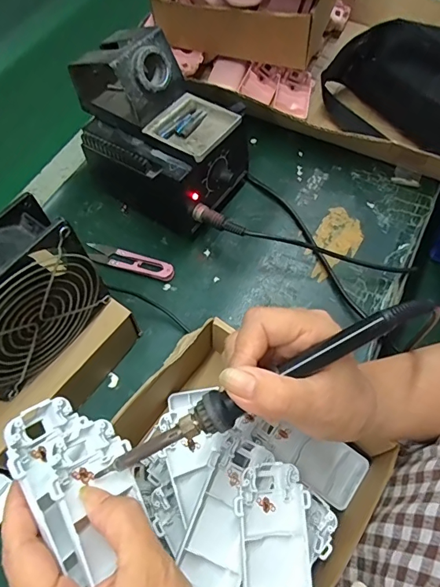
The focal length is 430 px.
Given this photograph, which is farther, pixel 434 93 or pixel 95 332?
pixel 434 93

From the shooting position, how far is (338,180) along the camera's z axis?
52.2cm

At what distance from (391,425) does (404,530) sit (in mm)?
62

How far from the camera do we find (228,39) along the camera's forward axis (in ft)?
1.799

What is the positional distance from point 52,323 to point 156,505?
0.503 feet

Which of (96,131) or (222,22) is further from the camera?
(222,22)

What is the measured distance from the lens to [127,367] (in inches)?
16.40

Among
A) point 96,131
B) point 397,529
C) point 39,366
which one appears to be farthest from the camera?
point 96,131

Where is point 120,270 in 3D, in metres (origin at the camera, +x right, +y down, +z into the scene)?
(-0.106, -0.025, 0.461)

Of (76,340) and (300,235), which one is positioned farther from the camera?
(300,235)

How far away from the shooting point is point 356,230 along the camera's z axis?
0.489m

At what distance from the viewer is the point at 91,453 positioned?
0.254 meters

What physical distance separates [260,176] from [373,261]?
0.164m

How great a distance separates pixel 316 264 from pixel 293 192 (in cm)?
10.3

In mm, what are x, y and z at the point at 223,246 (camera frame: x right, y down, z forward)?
(4, -52, 480)

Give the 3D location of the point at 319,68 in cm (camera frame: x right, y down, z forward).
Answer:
(14.3, -32.4, 62.5)

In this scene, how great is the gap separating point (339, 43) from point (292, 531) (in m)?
0.678

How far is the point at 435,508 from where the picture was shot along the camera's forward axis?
0.256 m

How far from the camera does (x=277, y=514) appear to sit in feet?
0.948

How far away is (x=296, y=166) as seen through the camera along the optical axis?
53.4 cm

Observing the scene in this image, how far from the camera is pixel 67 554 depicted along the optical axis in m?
0.223

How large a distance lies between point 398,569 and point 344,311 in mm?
238

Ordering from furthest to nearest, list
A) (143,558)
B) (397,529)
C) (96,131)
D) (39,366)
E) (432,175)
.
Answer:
(432,175), (96,131), (39,366), (397,529), (143,558)
